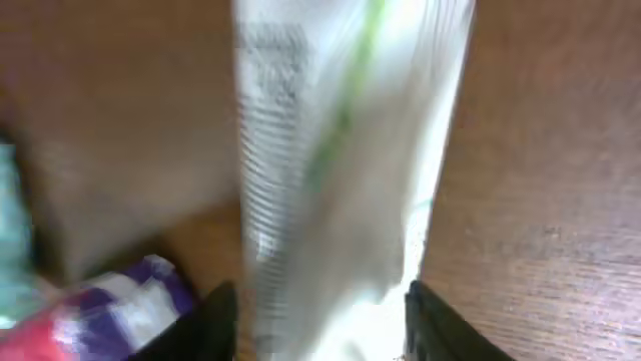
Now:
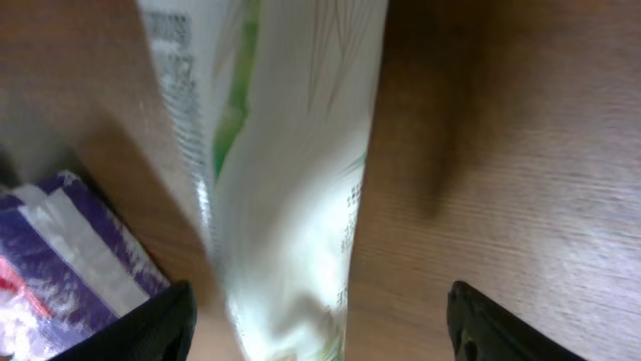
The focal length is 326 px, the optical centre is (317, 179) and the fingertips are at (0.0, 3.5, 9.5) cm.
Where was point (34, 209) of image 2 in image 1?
[127, 306]
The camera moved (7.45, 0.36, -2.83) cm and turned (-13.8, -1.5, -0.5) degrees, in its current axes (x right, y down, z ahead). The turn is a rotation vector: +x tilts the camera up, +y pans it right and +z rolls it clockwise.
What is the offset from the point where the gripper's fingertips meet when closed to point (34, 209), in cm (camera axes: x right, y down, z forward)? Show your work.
Same point in image 1: (127, 306)
Lens distortion: small
Corrected for the turn = (127, 306) rotated by (13.8, 1.5, 0.5) degrees = (148, 219)
Shift in x = 148 - 34 = 114 px
Pixels from centre = 148 - 317 = -169 px
Depth = (focal length · move right - pixels from centre · move ahead) / shift = (326 · 7.45 - (-169) · (-2.83)) / 114 = (2428.7 - 478.27) / 114 = 1950.43 / 114 = 17.1 cm
Right of the camera ≈ -15.0 cm
Down from the camera ≈ 1.6 cm
From the fingertips = (right, down, depth) - fingertips = (-15.0, 1.6, 17.1) - (0.0, 3.5, 9.5) = (-15.0, -1.9, 7.6) cm
Between the fingers? no
